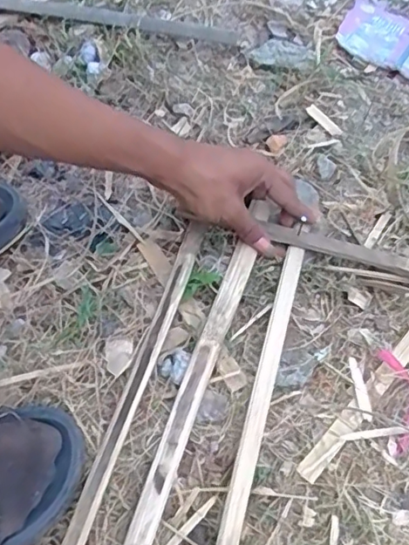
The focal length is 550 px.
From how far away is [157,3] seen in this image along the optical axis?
704 millimetres

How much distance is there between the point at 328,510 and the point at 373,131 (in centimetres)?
39.5

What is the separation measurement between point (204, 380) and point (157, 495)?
0.319ft

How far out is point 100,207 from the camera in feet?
1.851

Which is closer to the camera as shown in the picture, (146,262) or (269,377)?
(269,377)

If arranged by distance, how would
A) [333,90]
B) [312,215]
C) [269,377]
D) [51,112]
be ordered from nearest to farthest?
[51,112], [269,377], [312,215], [333,90]

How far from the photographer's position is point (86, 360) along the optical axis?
48.0cm

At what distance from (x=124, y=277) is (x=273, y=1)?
42.7 centimetres

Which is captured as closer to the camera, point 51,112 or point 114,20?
point 51,112

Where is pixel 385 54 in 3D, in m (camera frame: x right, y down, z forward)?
(0.212, -0.254, 0.648)

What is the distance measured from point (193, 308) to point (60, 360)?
0.405 feet

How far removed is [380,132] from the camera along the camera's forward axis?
601mm

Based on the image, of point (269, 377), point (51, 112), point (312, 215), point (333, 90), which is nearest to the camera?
point (51, 112)

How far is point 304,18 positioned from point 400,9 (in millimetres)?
125

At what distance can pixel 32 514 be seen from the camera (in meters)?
0.411

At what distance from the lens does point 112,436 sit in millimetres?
441

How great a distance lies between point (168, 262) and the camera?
52.6 cm

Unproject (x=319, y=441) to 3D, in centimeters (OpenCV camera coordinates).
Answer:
(9.3, 13.7, 43.4)

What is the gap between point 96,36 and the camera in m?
0.646

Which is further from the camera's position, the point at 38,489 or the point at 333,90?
the point at 333,90

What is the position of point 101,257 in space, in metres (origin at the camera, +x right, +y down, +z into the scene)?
(-0.098, -0.014, 0.536)

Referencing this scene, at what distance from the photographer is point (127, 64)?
2.074 feet

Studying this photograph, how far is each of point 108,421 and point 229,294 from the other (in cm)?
14.9
